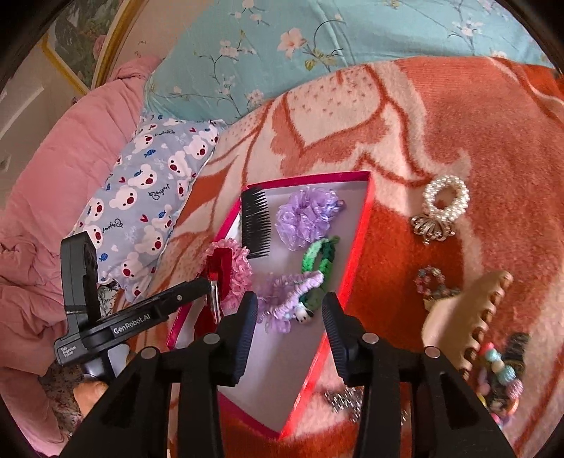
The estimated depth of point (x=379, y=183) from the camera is 25.2cm.
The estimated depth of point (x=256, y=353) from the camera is 20.9cm.
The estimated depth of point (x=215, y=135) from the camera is 56.4cm.
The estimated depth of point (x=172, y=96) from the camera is 48.7cm.
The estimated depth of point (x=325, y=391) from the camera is 15.9cm.
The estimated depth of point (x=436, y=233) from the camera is 18.5cm.
